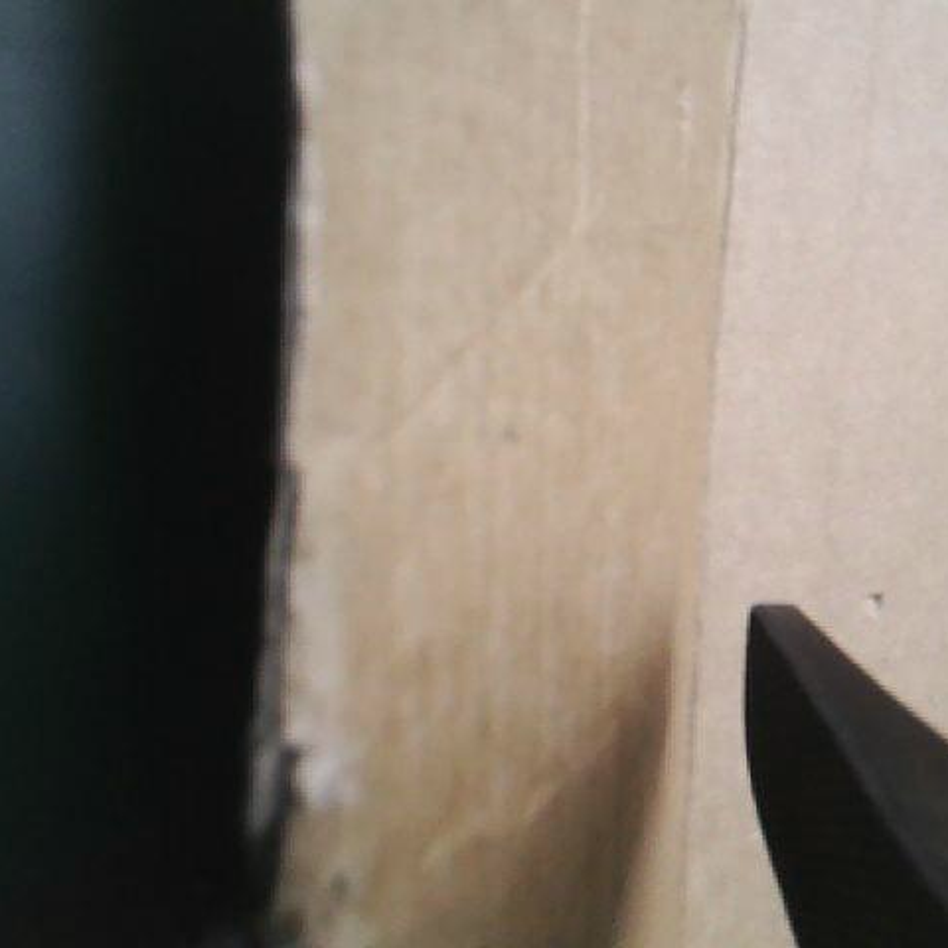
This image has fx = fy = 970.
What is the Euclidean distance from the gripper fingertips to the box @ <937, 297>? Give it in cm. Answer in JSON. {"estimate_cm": 10.5}
